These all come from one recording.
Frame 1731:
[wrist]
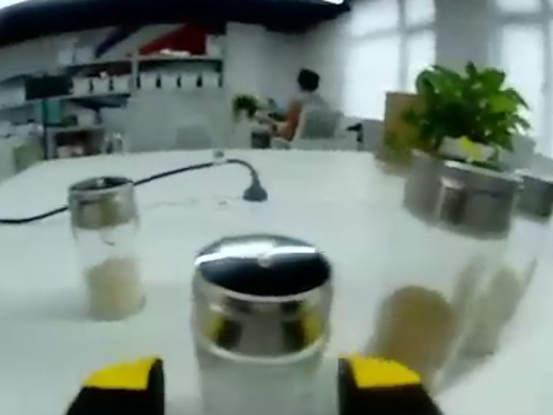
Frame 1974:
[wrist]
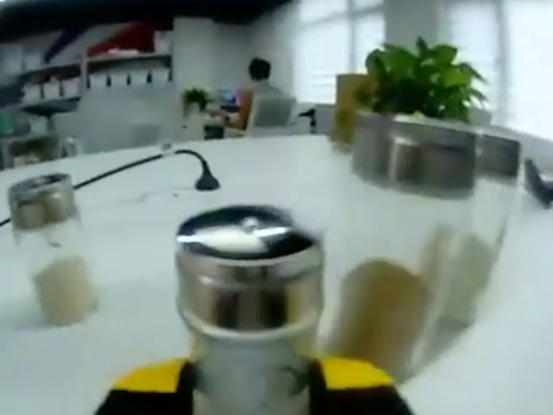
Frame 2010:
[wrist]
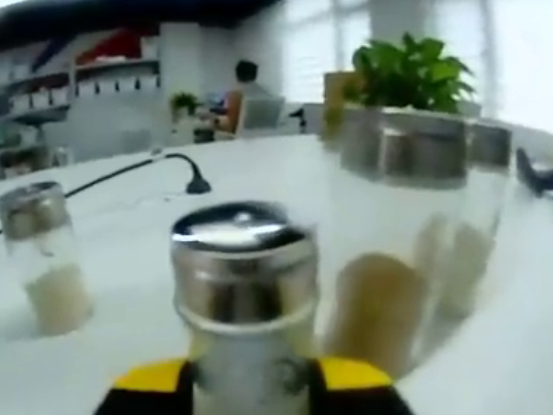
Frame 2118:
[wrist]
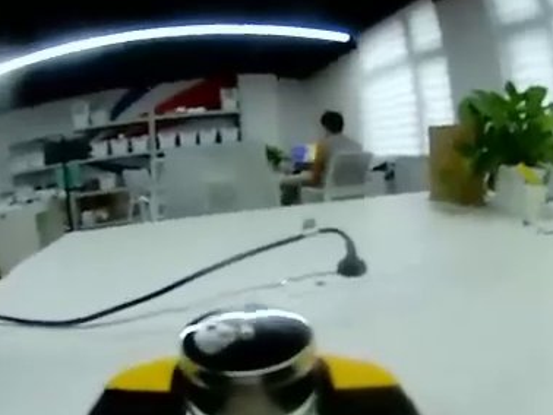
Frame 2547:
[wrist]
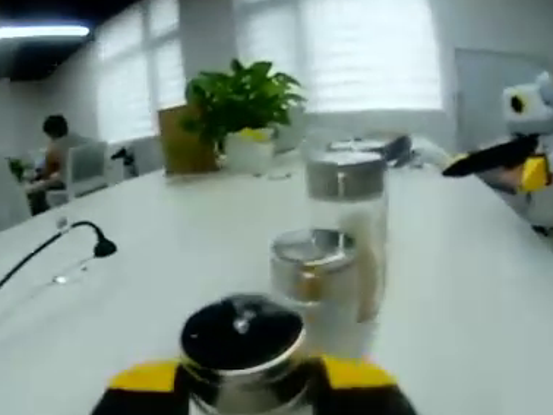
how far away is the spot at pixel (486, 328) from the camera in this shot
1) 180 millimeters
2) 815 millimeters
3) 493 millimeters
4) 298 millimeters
1
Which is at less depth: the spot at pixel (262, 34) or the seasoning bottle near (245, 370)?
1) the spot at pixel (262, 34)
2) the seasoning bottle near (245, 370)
2
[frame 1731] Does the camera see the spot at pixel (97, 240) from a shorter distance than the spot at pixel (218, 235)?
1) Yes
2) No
1
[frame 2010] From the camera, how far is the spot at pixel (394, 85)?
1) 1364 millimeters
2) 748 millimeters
2
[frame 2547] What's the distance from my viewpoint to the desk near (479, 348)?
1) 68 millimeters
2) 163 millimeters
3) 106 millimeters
2
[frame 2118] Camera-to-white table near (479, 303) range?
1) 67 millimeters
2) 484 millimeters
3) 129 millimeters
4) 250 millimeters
4
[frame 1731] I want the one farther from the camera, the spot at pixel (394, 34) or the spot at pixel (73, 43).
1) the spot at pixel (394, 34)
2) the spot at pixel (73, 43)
2
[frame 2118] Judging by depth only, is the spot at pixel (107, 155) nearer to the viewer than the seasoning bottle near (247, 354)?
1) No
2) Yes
1
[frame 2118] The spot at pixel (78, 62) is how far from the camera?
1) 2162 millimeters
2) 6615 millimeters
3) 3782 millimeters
3
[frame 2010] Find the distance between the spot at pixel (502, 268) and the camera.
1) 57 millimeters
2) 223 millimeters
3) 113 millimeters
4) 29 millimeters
2
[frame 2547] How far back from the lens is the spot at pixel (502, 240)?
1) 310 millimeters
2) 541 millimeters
1
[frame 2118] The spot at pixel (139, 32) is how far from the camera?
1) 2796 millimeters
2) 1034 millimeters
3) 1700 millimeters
1
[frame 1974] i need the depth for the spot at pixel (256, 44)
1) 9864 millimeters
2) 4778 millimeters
2
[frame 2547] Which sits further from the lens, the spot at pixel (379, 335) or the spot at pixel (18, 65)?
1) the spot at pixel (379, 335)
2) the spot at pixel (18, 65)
2
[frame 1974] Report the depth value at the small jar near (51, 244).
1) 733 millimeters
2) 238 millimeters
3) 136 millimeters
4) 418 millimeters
3
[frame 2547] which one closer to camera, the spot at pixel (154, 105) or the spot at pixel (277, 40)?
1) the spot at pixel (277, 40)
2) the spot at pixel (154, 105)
1
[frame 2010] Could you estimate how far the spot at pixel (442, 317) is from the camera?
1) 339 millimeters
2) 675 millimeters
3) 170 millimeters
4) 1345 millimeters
3
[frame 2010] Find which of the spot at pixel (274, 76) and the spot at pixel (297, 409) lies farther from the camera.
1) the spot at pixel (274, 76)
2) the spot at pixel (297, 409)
1
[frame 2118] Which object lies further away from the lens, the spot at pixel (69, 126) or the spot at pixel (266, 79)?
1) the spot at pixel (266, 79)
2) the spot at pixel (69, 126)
1
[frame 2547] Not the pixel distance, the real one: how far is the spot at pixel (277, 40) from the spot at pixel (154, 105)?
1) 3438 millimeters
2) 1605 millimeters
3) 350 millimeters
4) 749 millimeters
2
